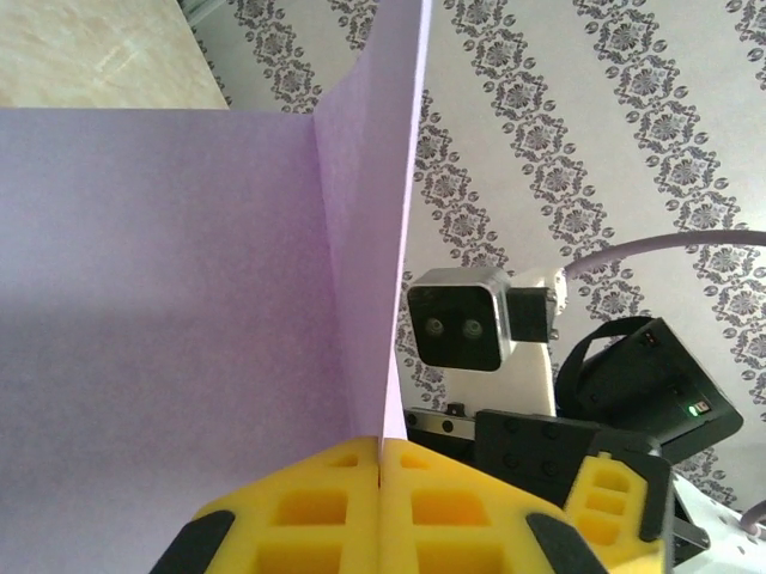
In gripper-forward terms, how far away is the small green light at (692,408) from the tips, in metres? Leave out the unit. 0.110
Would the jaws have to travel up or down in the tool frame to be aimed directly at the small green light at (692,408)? down
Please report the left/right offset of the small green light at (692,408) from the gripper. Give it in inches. right: 6.0
